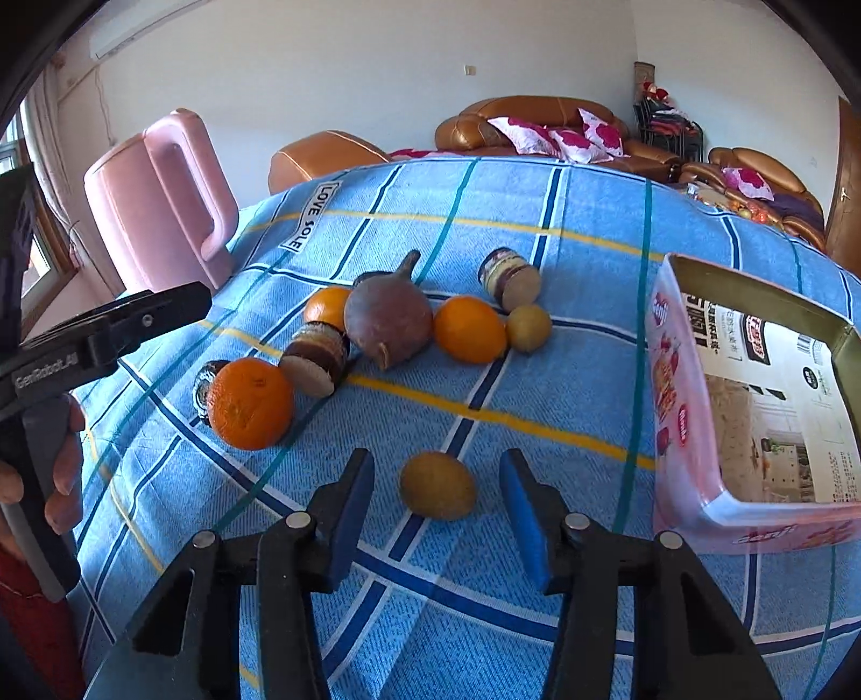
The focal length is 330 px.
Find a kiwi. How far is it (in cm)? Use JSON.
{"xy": [530, 328], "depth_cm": 16.3}
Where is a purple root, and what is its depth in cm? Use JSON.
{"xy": [388, 318], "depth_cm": 15.4}
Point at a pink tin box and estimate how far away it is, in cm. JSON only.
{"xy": [678, 410], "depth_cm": 10.5}
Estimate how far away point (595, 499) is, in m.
0.114
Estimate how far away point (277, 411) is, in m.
0.143
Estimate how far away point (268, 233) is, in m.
0.328
